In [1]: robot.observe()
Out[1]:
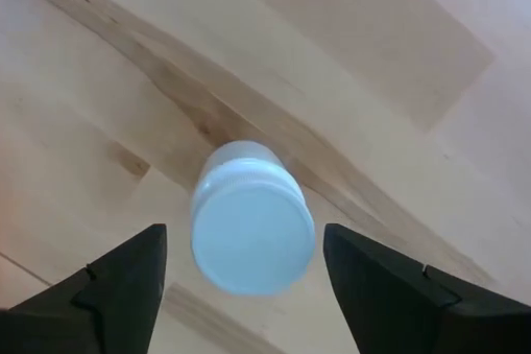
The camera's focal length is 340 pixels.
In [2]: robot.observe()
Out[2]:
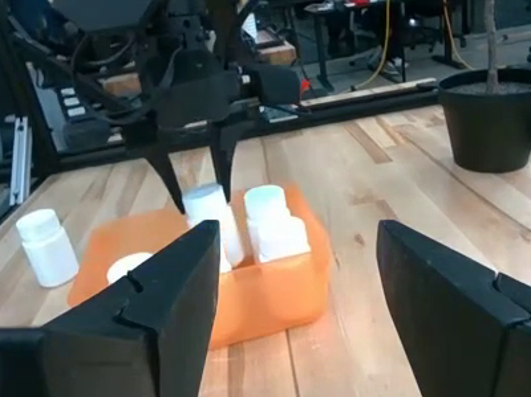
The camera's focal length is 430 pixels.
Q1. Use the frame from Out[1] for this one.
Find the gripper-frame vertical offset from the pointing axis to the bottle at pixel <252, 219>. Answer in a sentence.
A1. Nudge it 1.2 cm up.

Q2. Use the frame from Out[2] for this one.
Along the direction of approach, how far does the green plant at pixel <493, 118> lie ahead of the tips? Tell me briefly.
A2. Approximately 36.1 cm.

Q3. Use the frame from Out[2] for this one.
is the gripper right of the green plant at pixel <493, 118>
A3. no

